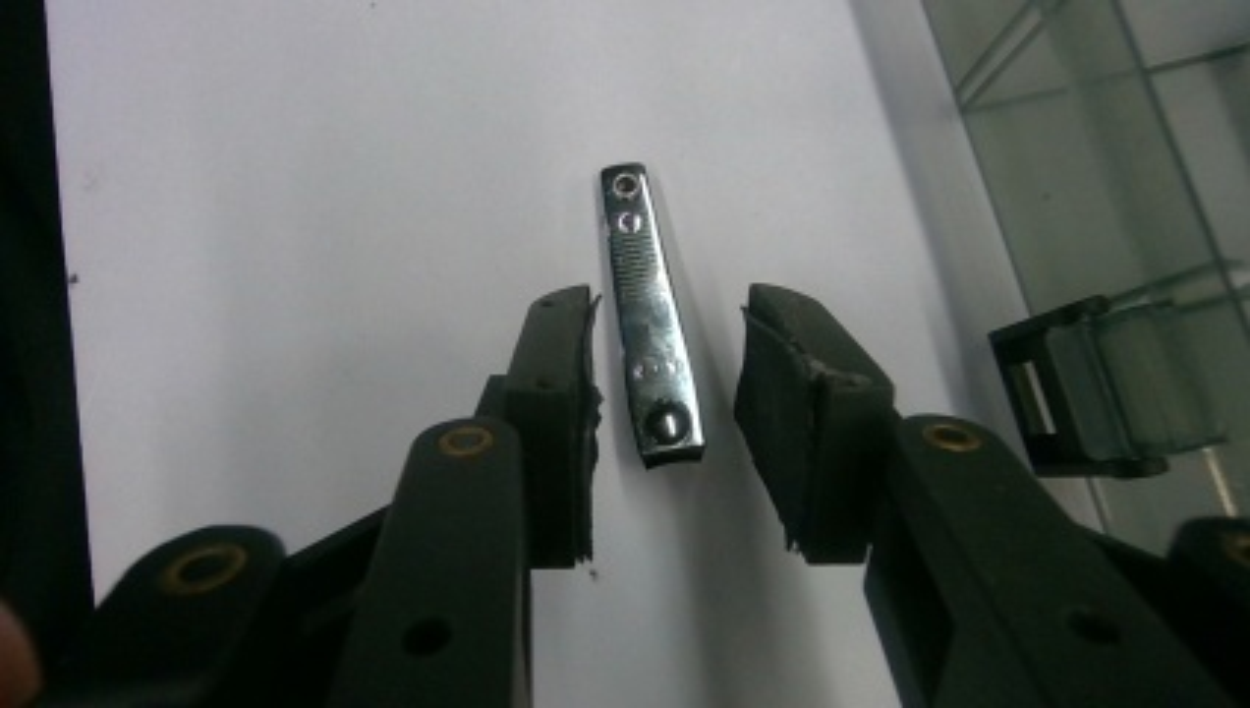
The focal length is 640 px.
The camera sees the small metal nail clipper at a depth of 11 cm.
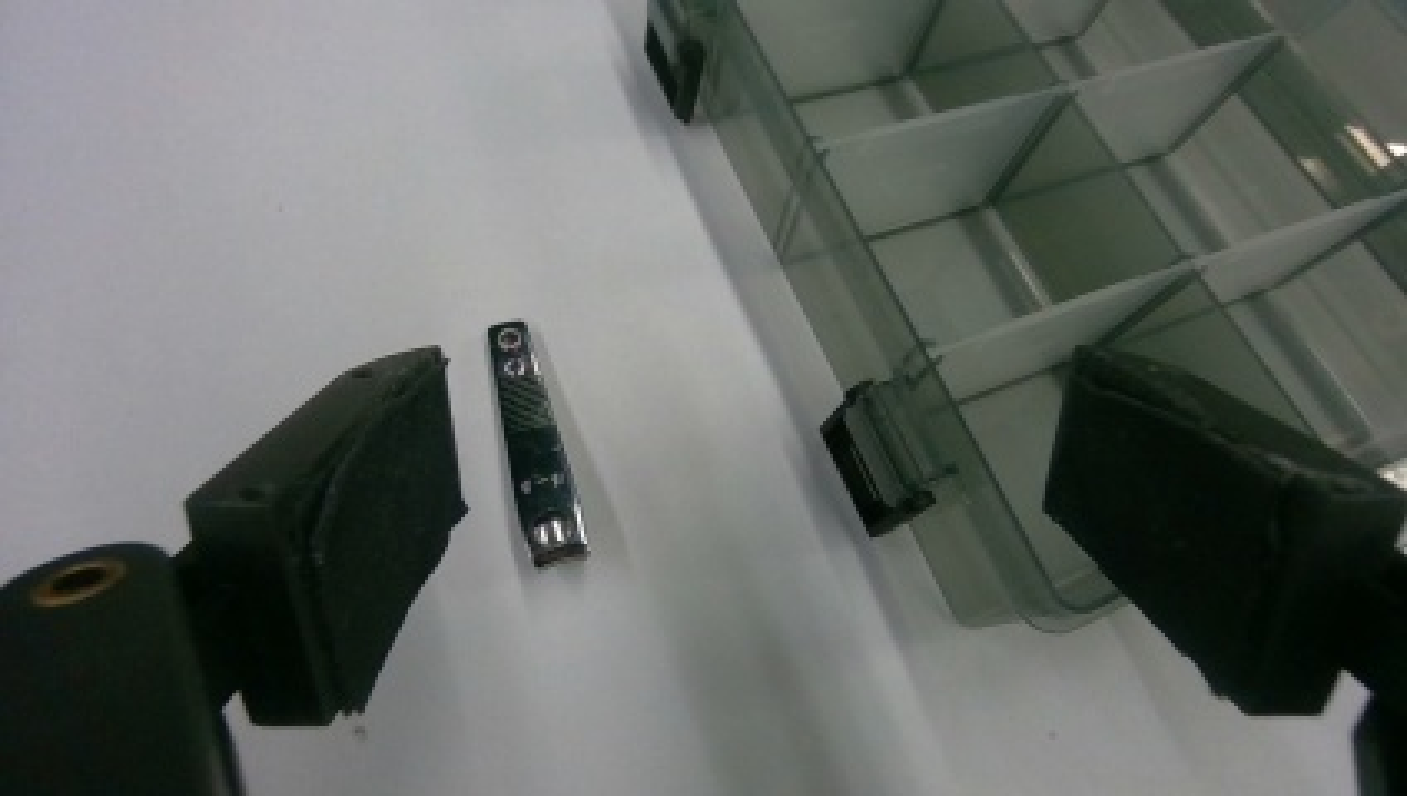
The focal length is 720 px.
The camera sees the black latch at a depth of 14 cm.
